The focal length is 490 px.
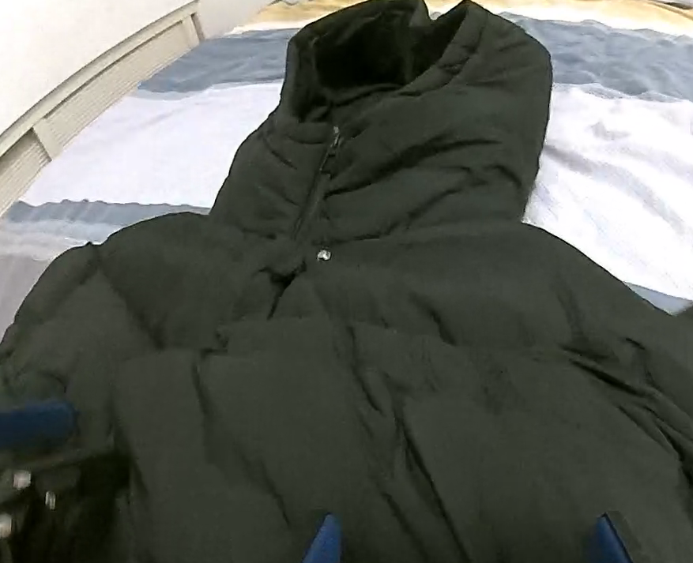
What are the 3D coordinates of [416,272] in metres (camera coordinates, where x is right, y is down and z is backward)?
(0.038, -0.005, -0.266)

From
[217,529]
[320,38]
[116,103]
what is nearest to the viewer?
[217,529]

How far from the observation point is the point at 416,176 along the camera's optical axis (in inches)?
12.75

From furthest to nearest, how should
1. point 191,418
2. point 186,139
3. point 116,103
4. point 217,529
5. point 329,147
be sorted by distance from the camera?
point 116,103
point 186,139
point 329,147
point 191,418
point 217,529

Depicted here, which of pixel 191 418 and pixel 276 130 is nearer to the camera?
pixel 191 418

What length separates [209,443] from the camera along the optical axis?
18.0cm

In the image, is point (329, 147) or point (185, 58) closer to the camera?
point (329, 147)

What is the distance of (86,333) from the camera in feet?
0.92

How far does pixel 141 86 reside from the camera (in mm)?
951

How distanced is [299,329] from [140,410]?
8.3cm

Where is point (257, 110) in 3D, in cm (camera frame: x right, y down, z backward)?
(-13.3, -24.2, -65.0)

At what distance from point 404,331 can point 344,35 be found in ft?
1.22

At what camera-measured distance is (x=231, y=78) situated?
0.81 m

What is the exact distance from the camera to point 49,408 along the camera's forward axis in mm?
196

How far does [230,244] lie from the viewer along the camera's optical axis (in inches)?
13.75

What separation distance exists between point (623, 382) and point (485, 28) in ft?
0.92

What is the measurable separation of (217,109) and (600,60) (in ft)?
1.79

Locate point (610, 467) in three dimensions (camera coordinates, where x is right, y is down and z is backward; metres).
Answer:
(0.088, 0.061, -0.138)

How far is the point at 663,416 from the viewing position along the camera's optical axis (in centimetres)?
14.7

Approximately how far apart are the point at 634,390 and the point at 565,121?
35.8 cm

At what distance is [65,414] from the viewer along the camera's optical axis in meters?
0.20

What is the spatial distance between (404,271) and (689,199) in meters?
0.24

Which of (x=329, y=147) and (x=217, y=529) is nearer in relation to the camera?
(x=217, y=529)
